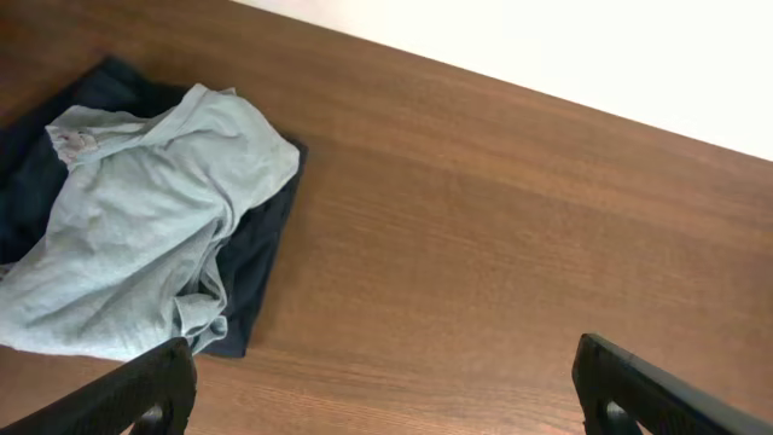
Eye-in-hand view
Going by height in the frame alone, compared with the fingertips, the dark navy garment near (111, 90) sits higher.
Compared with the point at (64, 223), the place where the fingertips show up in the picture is lower.
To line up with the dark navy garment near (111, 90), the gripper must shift left.
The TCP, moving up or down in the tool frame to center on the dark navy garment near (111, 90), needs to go 18 mm up.
